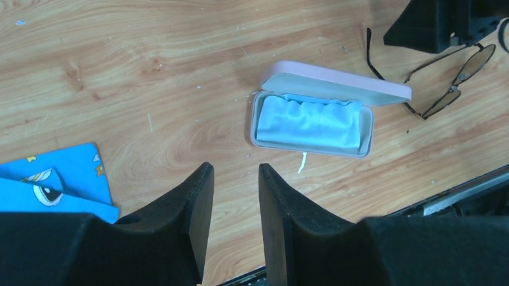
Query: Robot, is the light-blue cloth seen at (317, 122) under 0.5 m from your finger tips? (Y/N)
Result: Y.
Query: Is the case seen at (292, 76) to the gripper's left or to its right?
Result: Right.
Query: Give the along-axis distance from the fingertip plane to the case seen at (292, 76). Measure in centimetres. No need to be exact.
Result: Around 14 cm.
